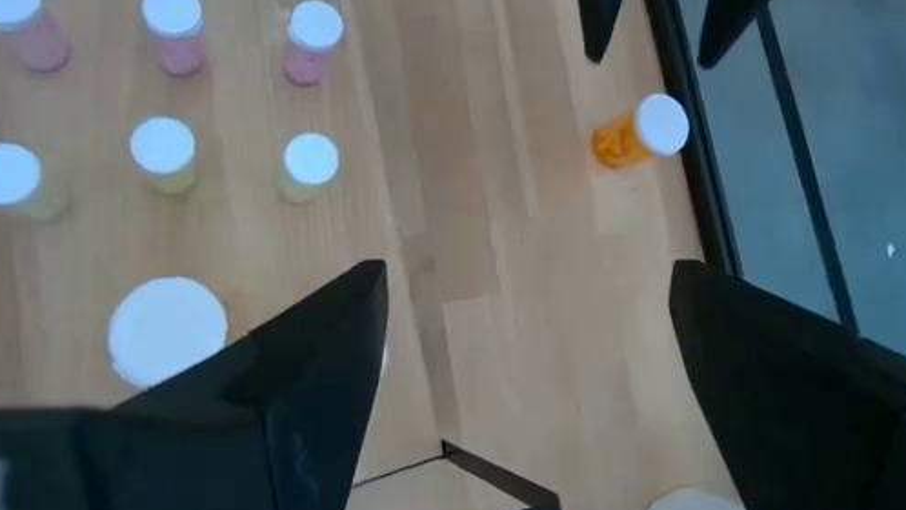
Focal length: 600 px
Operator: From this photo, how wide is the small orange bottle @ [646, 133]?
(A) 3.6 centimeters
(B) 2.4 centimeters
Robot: (A)
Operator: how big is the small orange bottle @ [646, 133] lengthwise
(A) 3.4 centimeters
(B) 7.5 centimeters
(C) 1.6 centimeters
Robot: (B)
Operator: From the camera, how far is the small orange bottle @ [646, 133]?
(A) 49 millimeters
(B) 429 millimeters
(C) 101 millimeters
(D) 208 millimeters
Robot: (B)
